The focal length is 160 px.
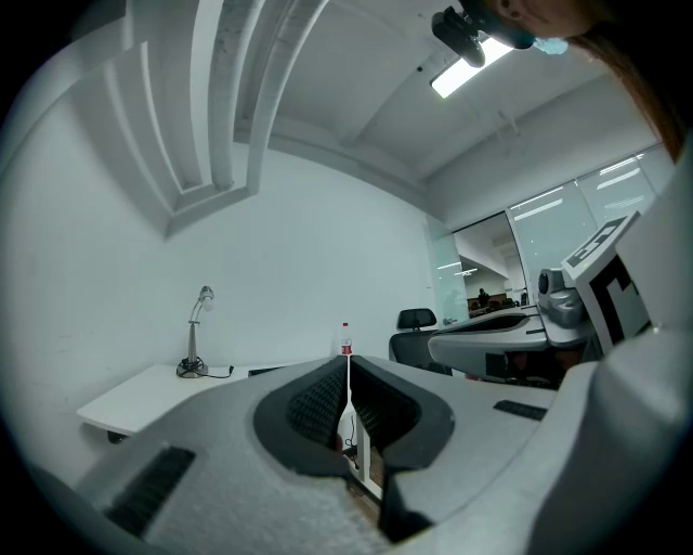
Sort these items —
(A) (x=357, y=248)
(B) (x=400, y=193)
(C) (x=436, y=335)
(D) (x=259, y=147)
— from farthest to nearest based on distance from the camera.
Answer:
1. (B) (x=400, y=193)
2. (A) (x=357, y=248)
3. (D) (x=259, y=147)
4. (C) (x=436, y=335)

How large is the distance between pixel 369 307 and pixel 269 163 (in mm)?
1462

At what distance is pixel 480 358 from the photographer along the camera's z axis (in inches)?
3.78

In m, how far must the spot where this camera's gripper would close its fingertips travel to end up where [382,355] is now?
1.325

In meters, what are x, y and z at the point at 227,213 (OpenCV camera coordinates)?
(-0.782, -0.418, 0.899)

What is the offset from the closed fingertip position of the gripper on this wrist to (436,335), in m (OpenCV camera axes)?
(0.079, 0.004, 0.031)

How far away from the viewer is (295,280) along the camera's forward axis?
1.039m

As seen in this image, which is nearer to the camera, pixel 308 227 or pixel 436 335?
pixel 436 335

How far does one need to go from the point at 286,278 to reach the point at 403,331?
1.120 m

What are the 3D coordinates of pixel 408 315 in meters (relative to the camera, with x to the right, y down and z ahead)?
(0.576, 0.369, 1.435)

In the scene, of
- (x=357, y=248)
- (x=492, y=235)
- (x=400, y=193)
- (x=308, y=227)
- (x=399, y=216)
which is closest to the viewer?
(x=308, y=227)

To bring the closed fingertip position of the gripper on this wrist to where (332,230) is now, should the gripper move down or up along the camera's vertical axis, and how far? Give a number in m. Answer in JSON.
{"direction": "up", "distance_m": 0.422}

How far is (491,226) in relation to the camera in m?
3.636

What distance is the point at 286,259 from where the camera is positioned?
3.413 ft

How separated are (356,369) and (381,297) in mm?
1320

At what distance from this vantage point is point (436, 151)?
213.6 centimetres

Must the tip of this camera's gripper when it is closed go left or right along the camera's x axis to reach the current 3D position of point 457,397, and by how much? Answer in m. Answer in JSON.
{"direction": "right", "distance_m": 0.036}

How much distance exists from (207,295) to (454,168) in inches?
142.87

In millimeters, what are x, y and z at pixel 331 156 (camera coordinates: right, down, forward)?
(-175, -1434, 1694)

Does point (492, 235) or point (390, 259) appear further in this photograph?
point (492, 235)

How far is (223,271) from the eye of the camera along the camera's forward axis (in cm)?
82.8

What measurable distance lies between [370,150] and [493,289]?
20.561 ft

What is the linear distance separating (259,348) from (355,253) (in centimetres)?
98.4

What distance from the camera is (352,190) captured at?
1508 millimetres

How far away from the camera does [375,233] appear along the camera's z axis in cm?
151.4

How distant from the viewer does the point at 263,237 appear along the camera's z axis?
0.991 m
